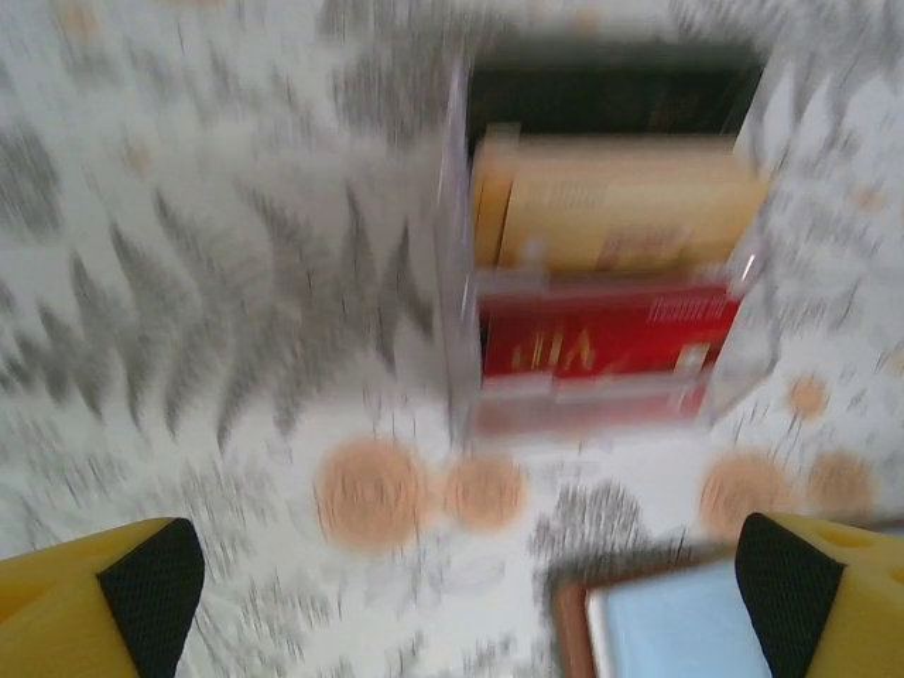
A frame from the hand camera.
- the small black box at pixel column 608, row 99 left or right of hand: right
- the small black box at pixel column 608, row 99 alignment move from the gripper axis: right: 0.04 meters and up: 0.07 meters
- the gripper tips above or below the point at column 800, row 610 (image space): above
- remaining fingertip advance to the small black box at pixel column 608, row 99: 0.11 meters
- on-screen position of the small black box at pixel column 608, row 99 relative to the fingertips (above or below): above
